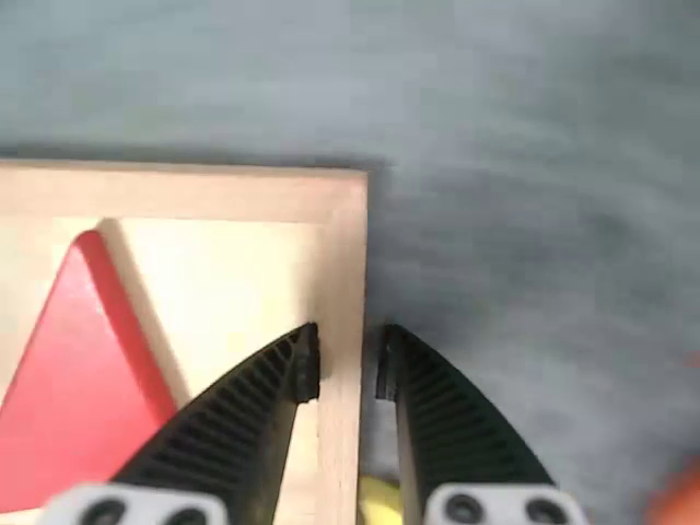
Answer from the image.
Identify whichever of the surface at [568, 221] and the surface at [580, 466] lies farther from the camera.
the surface at [580, 466]
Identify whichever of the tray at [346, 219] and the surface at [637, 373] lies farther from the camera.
the surface at [637, 373]
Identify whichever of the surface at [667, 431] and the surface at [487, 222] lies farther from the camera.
the surface at [667, 431]
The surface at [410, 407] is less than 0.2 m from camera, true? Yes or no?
yes
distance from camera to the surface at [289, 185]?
0.101 m
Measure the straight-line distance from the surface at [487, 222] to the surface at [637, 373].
0.059 m
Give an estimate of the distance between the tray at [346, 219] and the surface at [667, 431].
0.109 m
